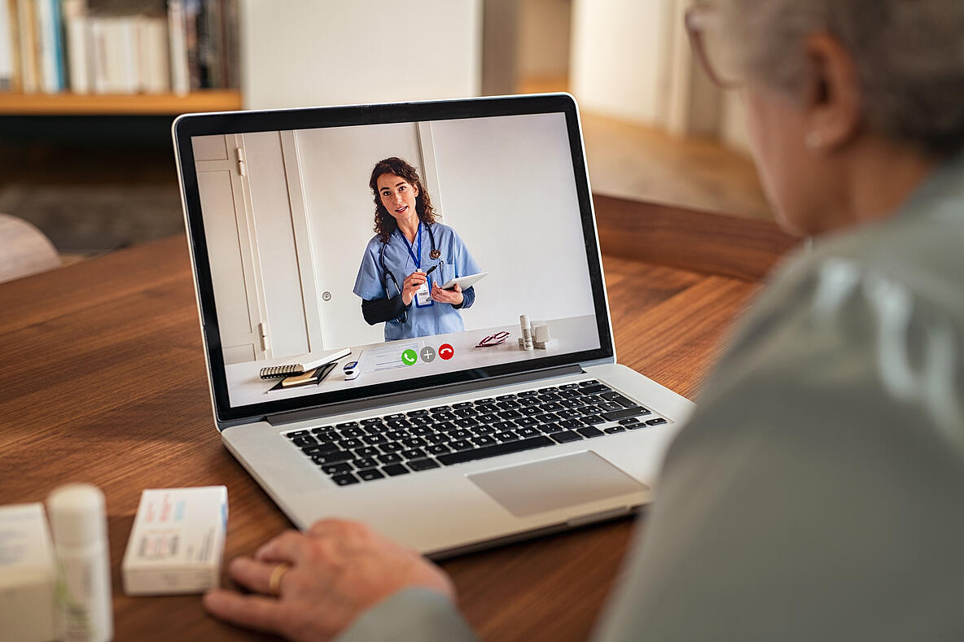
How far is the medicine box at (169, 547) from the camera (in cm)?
66.6
